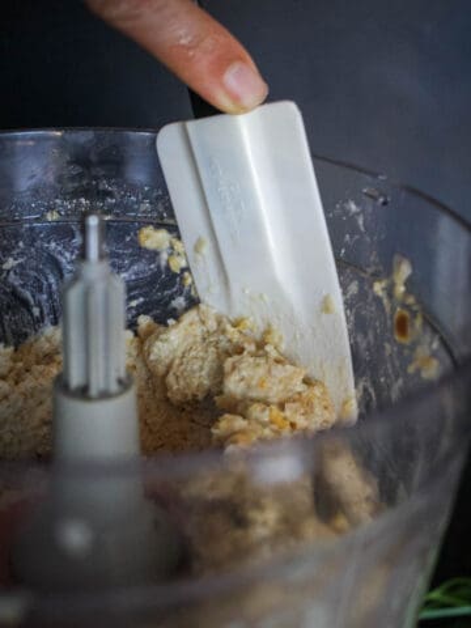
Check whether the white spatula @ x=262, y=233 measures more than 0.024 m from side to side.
yep

